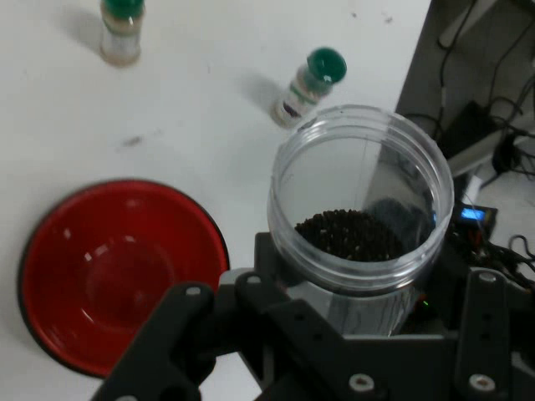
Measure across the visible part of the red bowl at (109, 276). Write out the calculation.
Actual size: about 15.3 cm
Edges: (30, 331), (193, 201)
Apparent size = sqrt((193 - 30)^2 + (331 - 201)^2) = 208 px
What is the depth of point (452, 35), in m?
1.350
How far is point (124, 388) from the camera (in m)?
0.101
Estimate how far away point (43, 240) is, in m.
0.379
